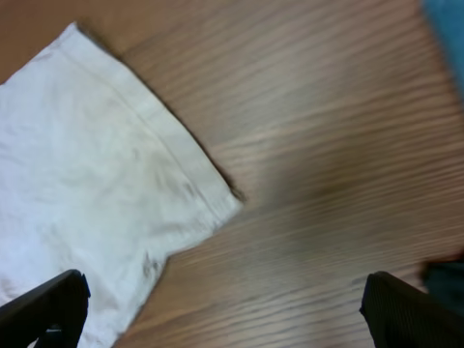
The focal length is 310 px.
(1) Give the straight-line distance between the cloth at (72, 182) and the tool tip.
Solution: 12.3 in from the fingertips.
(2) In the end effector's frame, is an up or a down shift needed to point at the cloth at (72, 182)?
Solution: It's down in the gripper's frame.
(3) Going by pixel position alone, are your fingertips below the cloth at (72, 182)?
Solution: Yes.
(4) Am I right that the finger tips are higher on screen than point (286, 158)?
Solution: No.
